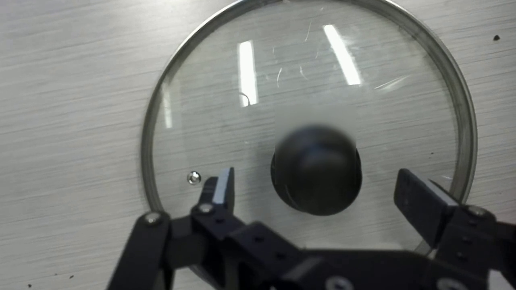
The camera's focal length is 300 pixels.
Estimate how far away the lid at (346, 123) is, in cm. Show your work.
Real size: about 25.0 cm
Edge pixels: (145, 119), (475, 126)
Size in pixels = sqrt((475 - 145)^2 + (126 - 119)^2) = 330 px
Distance from the camera = focal length * real size / size in pixels = 300 * 25.0 / 330 = 22.7 cm
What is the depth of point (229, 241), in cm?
9.3
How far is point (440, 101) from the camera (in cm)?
22.3
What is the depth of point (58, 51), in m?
0.212
